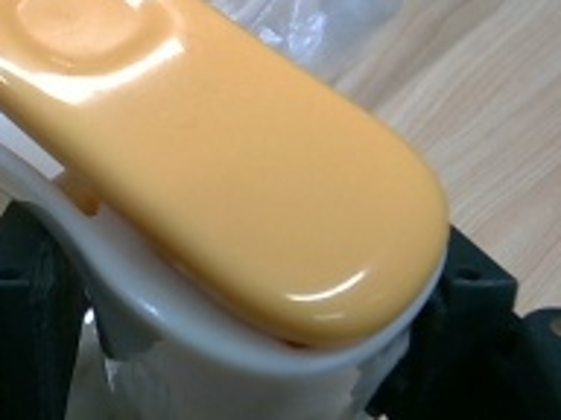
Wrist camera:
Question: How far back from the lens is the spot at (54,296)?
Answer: It's about 77 millimeters away.

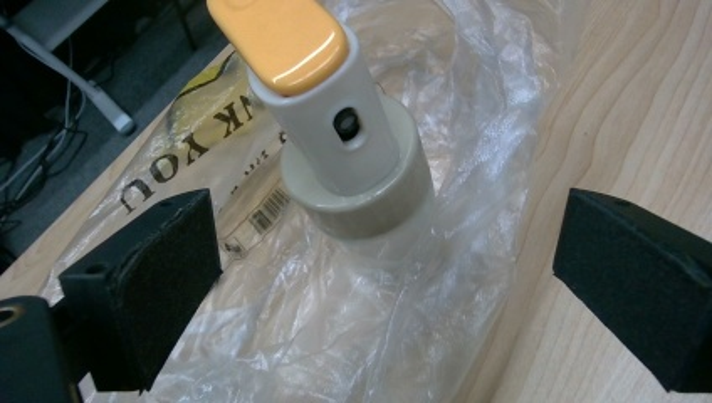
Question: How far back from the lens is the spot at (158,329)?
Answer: It's about 70 millimeters away.

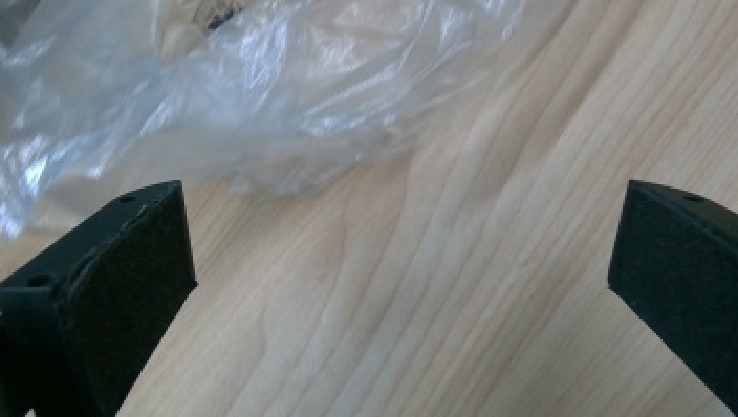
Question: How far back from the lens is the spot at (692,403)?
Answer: It's about 122 millimeters away.

